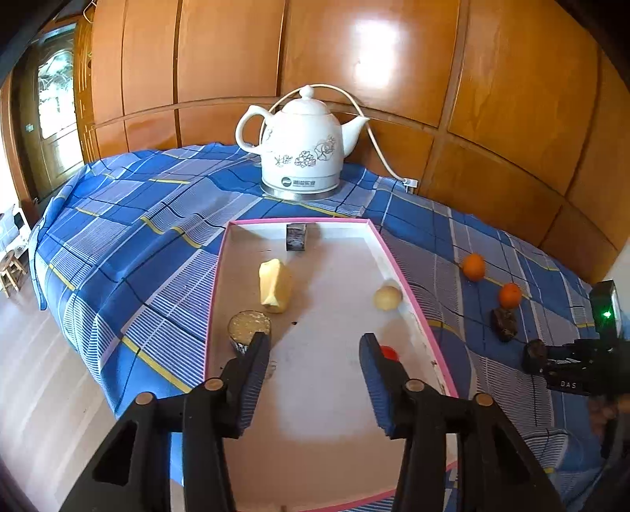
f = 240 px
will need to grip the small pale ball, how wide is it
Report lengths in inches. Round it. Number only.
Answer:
1
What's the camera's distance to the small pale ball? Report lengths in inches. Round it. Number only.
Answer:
9
